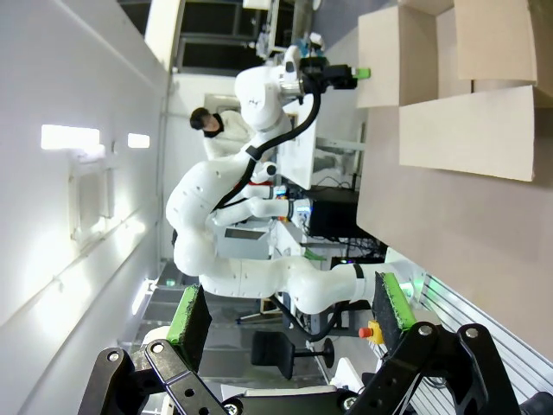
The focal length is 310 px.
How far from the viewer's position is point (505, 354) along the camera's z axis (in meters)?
0.424

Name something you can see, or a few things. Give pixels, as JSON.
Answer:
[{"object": "box", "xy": [467, 121]}]
